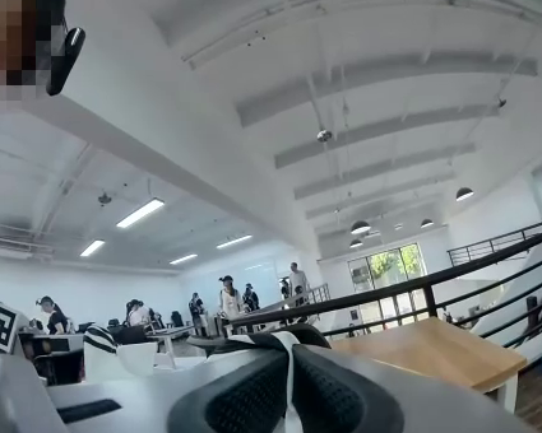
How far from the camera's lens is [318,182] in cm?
515.7

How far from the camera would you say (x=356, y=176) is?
15.796 feet

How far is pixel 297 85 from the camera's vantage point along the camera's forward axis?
8.148 ft

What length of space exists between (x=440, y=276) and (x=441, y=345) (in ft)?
2.196

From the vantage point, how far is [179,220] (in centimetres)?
548.5

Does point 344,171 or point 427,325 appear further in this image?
point 344,171

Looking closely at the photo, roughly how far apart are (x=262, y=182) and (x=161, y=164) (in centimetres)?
200.6

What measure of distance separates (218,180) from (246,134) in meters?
1.612

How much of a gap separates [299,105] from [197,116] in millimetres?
1436

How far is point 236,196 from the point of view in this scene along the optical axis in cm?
213.6

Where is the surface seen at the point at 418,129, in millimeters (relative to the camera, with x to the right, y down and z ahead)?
(3087, -2026, 3388)

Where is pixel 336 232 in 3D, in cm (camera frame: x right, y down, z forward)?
(248.6, 57.3, 711.0)

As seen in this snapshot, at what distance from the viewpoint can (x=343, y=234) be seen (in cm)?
695.5

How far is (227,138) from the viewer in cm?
237.1

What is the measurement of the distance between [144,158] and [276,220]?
7.559 feet

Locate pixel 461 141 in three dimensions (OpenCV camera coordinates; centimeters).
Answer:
(496.5, -227.8, 372.7)

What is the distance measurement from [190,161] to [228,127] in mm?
1188

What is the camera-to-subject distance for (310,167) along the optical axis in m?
4.428

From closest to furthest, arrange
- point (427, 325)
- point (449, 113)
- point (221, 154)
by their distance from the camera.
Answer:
point (427, 325) → point (221, 154) → point (449, 113)

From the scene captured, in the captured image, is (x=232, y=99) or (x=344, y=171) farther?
(x=344, y=171)

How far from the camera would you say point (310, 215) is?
6.400 m

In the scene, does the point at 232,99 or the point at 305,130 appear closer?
the point at 232,99

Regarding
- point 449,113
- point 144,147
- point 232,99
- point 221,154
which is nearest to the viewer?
point 144,147
